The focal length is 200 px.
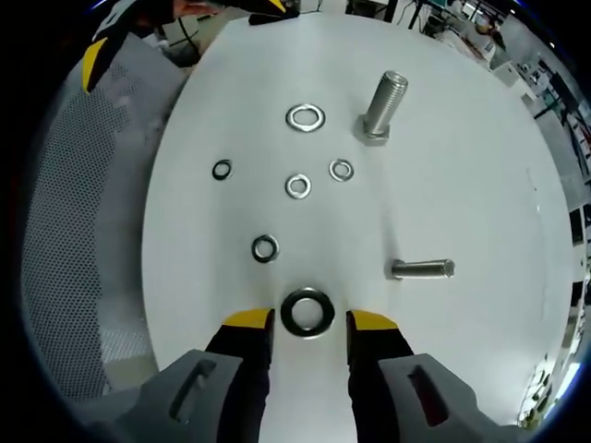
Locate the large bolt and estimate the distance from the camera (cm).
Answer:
[383,105], 11.8 cm

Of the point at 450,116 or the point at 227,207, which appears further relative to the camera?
the point at 450,116

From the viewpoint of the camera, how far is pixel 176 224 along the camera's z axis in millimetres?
138

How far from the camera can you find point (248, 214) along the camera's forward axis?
0.139 m

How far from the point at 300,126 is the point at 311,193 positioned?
0.212 ft

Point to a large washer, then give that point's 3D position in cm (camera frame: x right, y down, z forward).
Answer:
(287,314), at (-1.0, 6.0, 12.4)

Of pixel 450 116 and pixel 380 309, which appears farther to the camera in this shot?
pixel 450 116

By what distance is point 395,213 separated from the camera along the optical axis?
0.140 m

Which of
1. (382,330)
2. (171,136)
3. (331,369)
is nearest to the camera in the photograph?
(382,330)

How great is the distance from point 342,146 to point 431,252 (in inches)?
4.53

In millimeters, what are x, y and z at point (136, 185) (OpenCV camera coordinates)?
(-169, -41, 143)

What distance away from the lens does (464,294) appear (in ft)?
0.407

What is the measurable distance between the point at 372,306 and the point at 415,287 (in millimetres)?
38

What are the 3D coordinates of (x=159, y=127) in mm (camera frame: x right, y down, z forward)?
(-171, -117, 165)

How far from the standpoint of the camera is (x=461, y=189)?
146mm

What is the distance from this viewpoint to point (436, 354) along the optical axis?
113 millimetres

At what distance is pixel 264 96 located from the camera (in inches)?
6.58

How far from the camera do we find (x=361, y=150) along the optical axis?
5.97 inches

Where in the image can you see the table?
[481,185]

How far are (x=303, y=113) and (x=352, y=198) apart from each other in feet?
0.305
